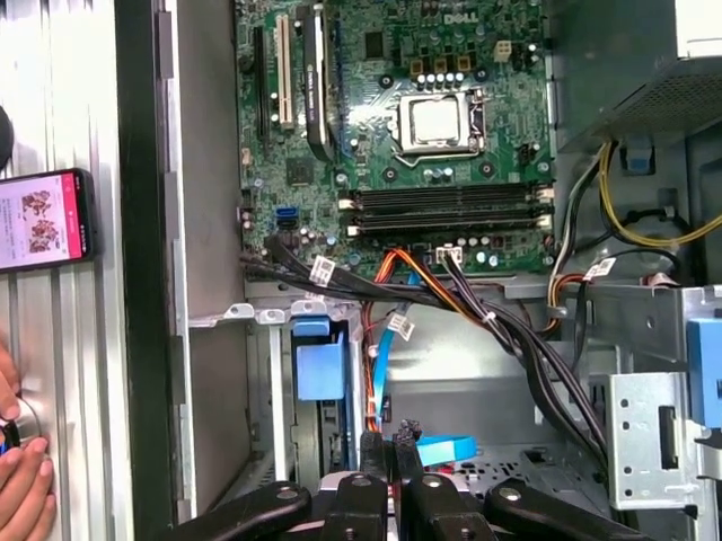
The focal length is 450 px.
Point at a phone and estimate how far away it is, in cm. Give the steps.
Location: (49, 230)
Endpoints: (42, 173), (49, 266)
Span in pixels = √((49 − 42)² + (266 − 173)²) = 93 px
Actual span ≈ 7.9 cm
Depth = focal length × actual span / span in pixels = 450 × 7.9 / 93 = 38.2 cm
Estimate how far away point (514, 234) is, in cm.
34.6
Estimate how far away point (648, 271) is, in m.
0.345
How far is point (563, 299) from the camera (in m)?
0.327
